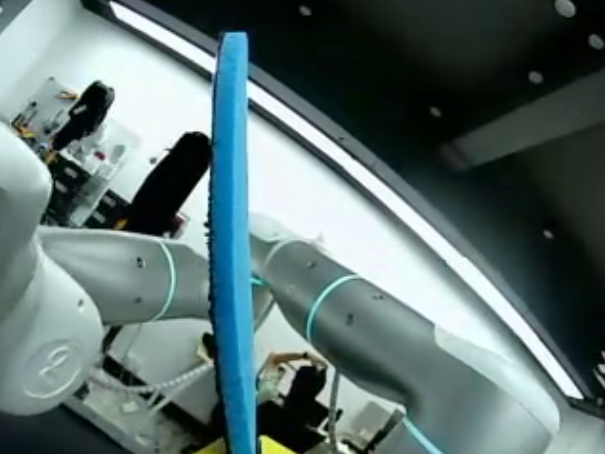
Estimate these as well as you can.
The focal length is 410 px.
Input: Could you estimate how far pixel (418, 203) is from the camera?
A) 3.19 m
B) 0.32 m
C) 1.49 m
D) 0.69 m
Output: A
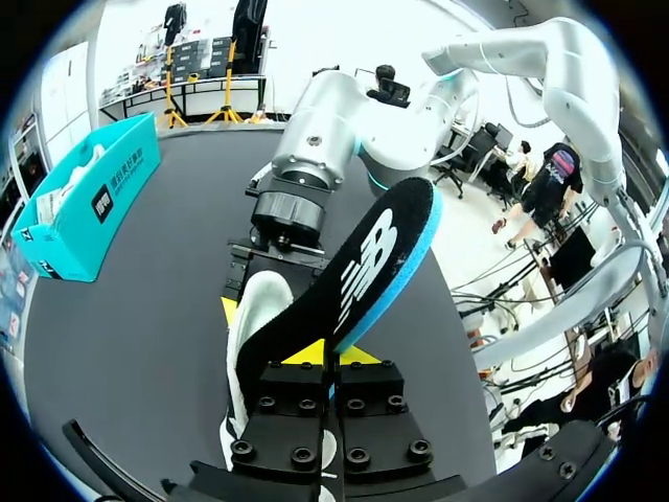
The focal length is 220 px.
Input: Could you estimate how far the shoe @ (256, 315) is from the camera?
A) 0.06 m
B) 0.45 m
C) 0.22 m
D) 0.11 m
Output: C
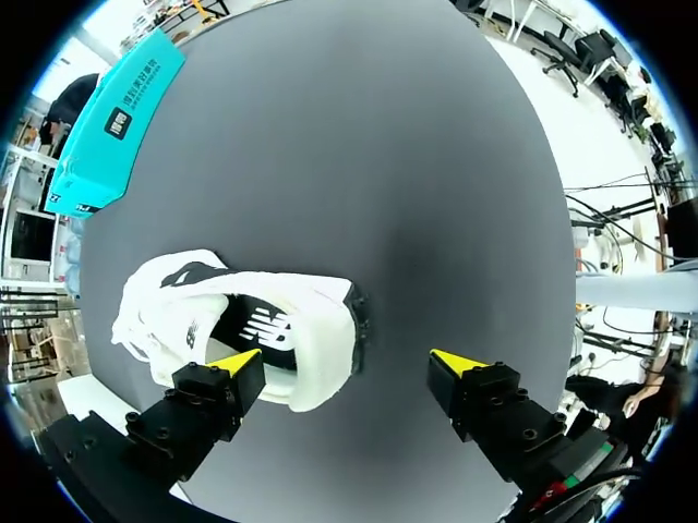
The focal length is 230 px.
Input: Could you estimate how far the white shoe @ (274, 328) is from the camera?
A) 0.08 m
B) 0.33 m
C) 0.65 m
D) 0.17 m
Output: D
